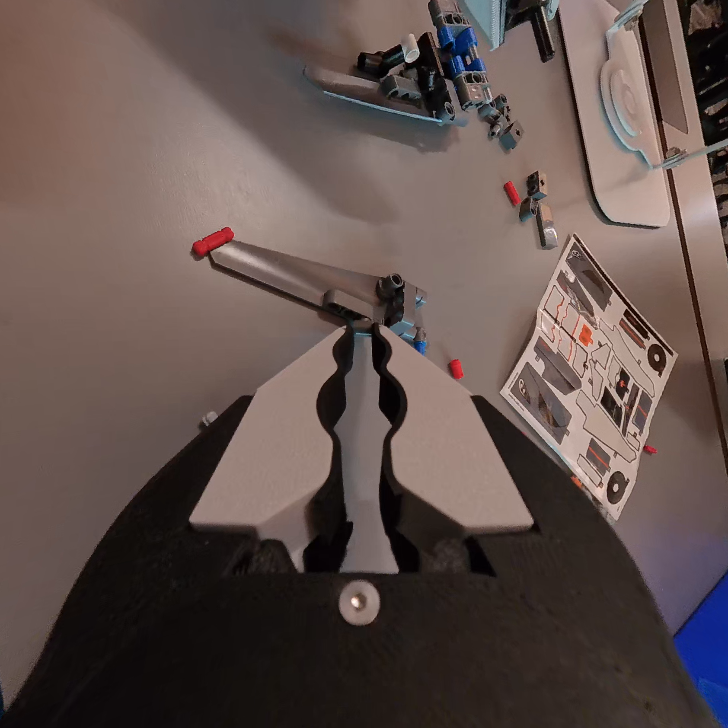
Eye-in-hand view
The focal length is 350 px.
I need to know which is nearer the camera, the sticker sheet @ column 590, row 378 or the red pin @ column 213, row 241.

red pin

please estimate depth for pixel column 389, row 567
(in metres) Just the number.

0.156

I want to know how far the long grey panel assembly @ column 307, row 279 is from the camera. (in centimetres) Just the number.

14.6

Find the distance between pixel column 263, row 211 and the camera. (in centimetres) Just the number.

14.1

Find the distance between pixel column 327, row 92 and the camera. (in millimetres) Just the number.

152

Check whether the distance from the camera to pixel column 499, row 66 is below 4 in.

no

